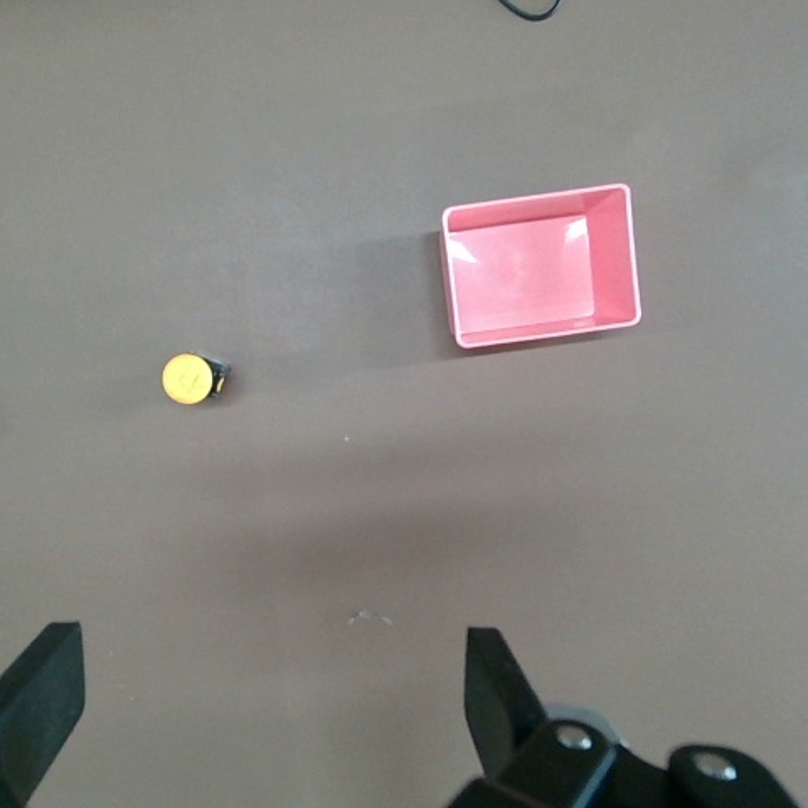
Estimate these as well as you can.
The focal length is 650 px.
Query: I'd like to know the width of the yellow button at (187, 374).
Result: approximately 3.8 cm
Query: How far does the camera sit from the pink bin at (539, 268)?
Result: approximately 56.9 cm
